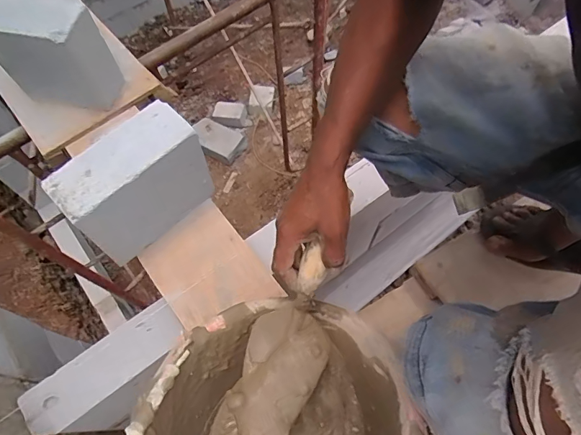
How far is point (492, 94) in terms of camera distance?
1.446 ft

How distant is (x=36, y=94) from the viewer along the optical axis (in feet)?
3.380

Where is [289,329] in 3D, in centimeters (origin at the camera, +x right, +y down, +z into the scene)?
(-0.1, 13.4, 48.8)

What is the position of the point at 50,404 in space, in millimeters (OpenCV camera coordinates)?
(-441, 343, 746)

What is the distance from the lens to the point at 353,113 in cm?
41.8

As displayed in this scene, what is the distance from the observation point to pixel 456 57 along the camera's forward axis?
0.472 m

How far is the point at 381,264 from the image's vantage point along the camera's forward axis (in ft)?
7.134

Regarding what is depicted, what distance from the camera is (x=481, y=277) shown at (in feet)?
2.114

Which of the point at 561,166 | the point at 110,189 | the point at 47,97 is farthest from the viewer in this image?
the point at 47,97

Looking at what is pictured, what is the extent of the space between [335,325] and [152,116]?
1.521 feet

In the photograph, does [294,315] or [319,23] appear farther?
[319,23]

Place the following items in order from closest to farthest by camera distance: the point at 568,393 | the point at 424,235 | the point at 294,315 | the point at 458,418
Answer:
the point at 568,393 < the point at 458,418 < the point at 294,315 < the point at 424,235

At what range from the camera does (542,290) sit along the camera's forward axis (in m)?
0.612

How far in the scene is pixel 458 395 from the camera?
313 mm

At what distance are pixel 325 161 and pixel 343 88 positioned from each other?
0.252 feet

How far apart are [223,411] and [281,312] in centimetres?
15.9

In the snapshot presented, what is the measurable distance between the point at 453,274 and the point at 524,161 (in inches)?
11.56

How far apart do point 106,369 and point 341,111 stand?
675 millimetres

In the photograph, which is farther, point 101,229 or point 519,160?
point 101,229

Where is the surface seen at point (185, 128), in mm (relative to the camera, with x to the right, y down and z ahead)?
(-186, -158, 721)

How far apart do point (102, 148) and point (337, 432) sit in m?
0.550

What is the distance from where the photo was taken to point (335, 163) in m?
0.418

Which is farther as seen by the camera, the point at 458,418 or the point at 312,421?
the point at 312,421
